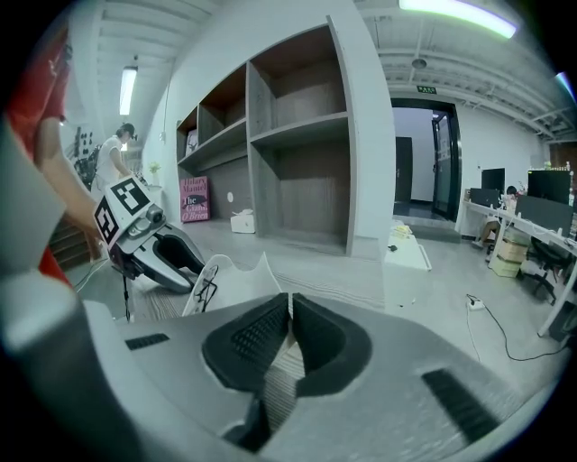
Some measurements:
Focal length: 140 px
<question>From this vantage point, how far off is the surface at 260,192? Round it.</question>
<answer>About 38cm from the camera.</answer>
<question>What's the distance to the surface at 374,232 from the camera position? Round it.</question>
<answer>That's 36cm.</answer>
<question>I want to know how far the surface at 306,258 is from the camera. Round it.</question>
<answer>28cm from the camera.</answer>
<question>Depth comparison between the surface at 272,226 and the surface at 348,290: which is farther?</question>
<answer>I'd go with the surface at 272,226.</answer>
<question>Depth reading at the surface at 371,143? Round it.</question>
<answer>The camera is 29cm from the surface at 371,143.</answer>
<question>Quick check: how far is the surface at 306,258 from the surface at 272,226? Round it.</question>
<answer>Roughly 21cm.</answer>
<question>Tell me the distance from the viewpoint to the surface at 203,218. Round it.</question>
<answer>Around 66cm.</answer>
